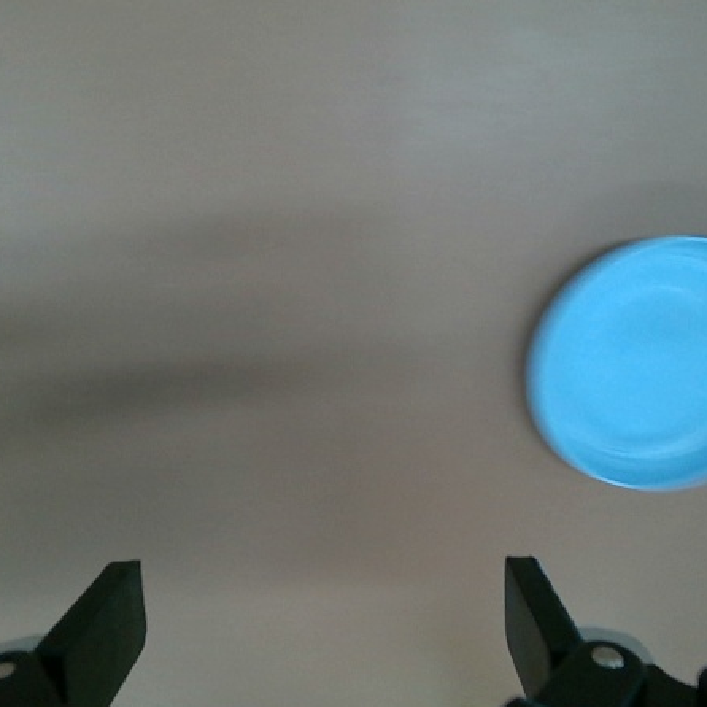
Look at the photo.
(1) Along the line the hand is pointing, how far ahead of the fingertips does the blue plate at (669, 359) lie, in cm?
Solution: The fingertips would come level with the blue plate at (669, 359) after a forward move of 30.4 cm.
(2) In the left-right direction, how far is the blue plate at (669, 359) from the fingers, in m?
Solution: The lateral move that lines the hand up with the blue plate at (669, 359) is 0.246 m right.
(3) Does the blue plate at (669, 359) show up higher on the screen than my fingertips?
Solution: Yes.
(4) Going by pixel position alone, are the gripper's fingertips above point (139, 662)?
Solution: Yes.
